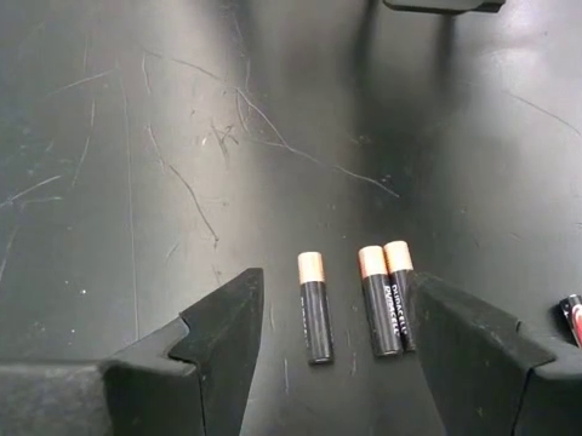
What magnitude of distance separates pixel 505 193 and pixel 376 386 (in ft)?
0.38

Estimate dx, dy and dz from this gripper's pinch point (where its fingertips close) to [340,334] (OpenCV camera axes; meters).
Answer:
(0.008, 0.029, 0.055)

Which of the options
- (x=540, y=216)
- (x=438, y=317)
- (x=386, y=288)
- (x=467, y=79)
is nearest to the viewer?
(x=438, y=317)

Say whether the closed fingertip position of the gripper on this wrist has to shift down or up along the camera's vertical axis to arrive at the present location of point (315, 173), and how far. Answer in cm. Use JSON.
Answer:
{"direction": "up", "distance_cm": 4.3}

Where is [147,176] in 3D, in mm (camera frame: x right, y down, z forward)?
(-75, -22, 207)

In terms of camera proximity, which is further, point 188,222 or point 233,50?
point 233,50

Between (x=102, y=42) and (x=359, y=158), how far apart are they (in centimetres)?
18.8

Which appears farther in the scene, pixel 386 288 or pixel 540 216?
pixel 540 216

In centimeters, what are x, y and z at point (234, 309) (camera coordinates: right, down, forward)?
(-1.1, 1.8, 7.8)

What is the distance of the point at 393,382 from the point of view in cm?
15.5

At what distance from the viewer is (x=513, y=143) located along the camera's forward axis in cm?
20.9

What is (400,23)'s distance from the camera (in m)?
0.26

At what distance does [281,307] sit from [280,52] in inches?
6.47

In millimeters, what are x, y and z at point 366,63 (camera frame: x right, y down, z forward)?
(47, -96, 243)

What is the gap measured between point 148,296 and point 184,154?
0.08m

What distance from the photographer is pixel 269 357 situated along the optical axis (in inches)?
6.35

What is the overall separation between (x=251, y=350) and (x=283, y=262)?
0.09 metres

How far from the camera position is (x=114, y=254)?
0.19 metres

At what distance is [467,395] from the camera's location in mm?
74

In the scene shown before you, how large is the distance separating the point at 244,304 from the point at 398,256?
0.10 meters

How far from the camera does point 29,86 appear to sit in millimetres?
243

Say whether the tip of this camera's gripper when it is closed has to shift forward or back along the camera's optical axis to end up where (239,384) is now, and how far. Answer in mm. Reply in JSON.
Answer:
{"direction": "back", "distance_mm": 29}

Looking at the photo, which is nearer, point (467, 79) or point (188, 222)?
point (188, 222)

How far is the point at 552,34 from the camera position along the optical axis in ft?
0.83

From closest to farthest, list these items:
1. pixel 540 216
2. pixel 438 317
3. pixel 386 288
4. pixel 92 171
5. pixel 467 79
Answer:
pixel 438 317
pixel 386 288
pixel 540 216
pixel 92 171
pixel 467 79

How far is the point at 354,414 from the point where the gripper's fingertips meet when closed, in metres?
0.07

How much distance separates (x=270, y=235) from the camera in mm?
188
